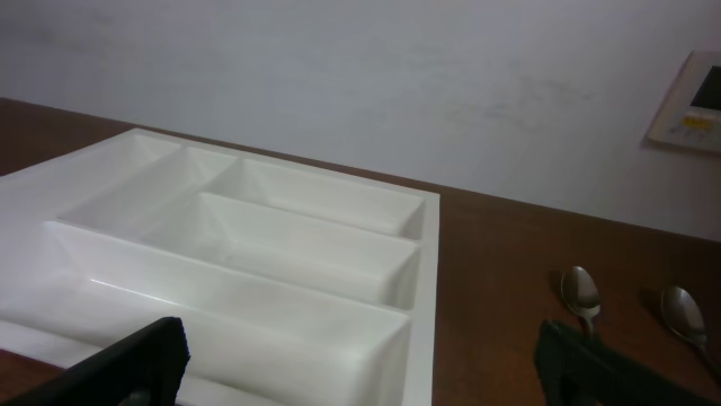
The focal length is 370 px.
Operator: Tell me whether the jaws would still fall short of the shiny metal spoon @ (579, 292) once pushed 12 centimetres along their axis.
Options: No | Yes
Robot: Yes
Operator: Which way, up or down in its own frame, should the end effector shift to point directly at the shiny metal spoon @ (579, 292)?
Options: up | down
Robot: down
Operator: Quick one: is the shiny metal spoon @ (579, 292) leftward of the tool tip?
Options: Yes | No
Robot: No
